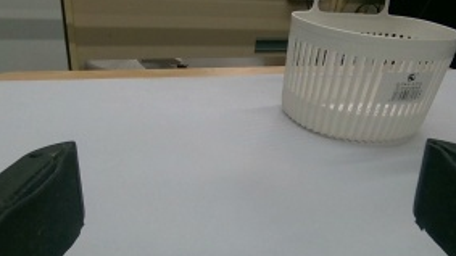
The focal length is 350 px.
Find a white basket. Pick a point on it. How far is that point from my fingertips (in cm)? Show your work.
Where the fingertips would meet: at (241, 155), depth: about 11.4 cm
White basket: at (368, 61), depth: about 28.9 cm
Ahead = object depth - fingertip depth = 28.9 - 11.4 = 17.5 cm
Right of the fingertips: about 12.0 cm
Down from the fingertips: about -6.6 cm
Distance = sqrt(ahead^2 + right^2 + down^2) = sqrt(17.5^2 + 12.0^2 + (-6.6)^2) = 22.2 cm
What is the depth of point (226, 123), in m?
0.35
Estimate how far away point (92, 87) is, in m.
0.40
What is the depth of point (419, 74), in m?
0.30
